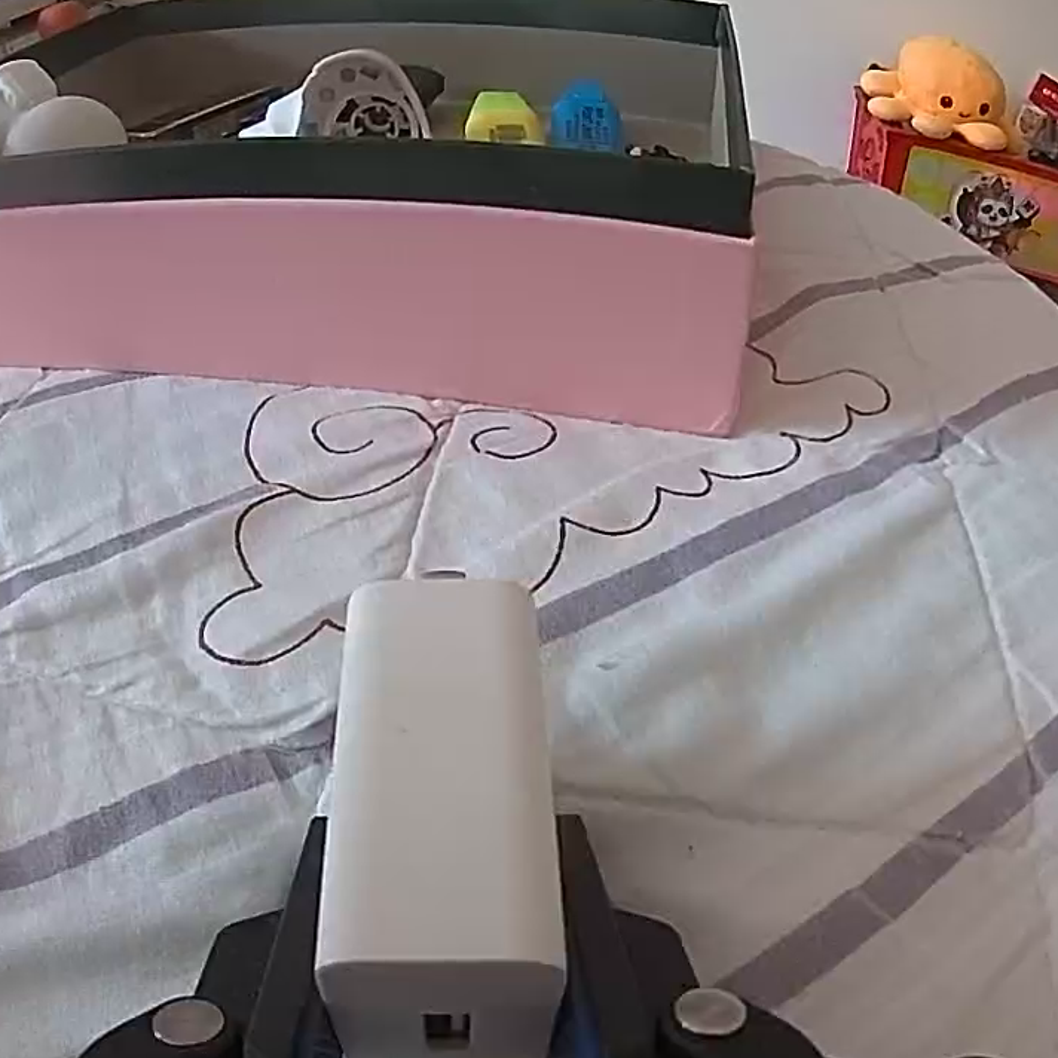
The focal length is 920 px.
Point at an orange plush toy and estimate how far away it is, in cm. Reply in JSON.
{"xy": [939, 82], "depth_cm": 82.8}
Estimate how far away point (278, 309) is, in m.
0.193
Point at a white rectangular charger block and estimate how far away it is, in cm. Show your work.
Pixel: (443, 887)
Endpoints: (327, 830), (555, 830)
Apparent size = 555 - 327 = 228 px
True size ≈ 2.2 cm
Distance from the camera = focal length × true size / apparent size = 920 × 2.2 / 228 = 8.9 cm
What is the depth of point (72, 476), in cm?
18.4
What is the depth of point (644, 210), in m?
0.158
